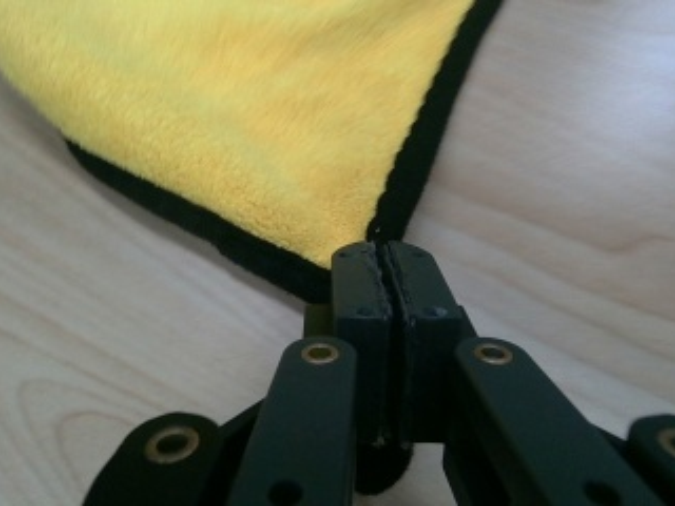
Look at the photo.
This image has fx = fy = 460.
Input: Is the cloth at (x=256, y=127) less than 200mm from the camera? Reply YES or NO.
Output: YES
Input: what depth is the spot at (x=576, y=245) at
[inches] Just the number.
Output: 5.1
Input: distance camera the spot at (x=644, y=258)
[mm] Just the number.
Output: 128
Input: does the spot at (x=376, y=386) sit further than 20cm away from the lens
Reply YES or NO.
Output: NO
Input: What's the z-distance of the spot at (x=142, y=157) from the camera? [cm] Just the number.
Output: 14.0
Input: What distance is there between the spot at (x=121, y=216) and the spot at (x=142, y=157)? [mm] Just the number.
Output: 19
